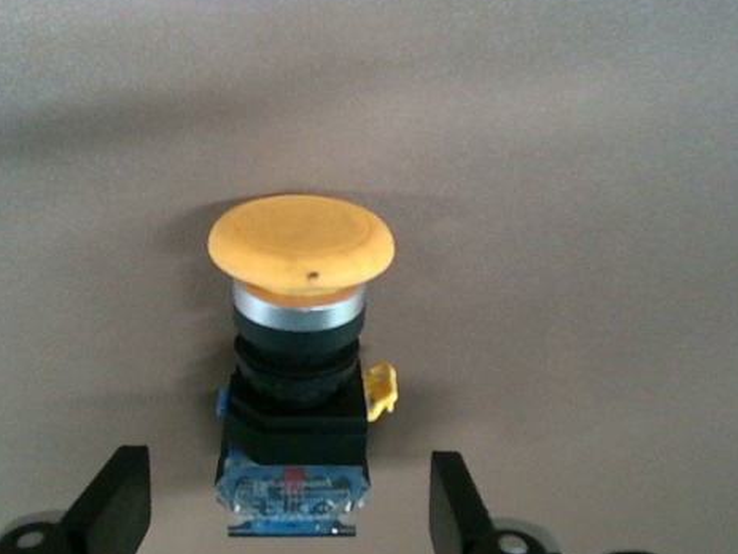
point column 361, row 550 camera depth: 194 millimetres
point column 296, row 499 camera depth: 141 millimetres
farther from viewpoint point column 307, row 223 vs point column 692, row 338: point column 692, row 338
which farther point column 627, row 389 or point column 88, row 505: point column 627, row 389
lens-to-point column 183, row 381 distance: 162 millimetres
